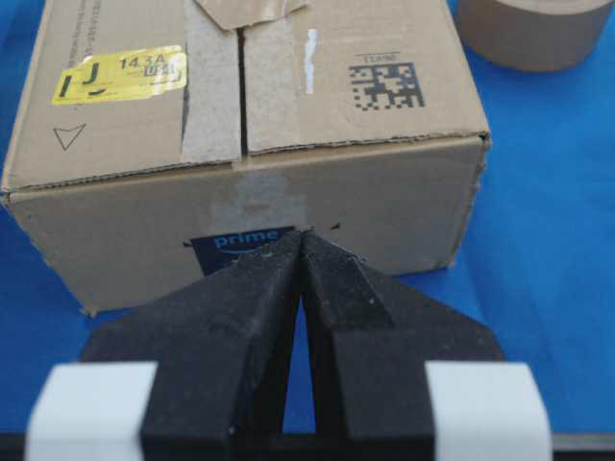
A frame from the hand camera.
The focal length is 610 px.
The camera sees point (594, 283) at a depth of 0.317 meters.
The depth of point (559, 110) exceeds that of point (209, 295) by 0.306 meters.
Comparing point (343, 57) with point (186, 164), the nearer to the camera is point (186, 164).
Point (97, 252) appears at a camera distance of 0.278 meters.
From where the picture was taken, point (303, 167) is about 0.249 meters away.
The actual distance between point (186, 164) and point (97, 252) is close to 0.069 meters.
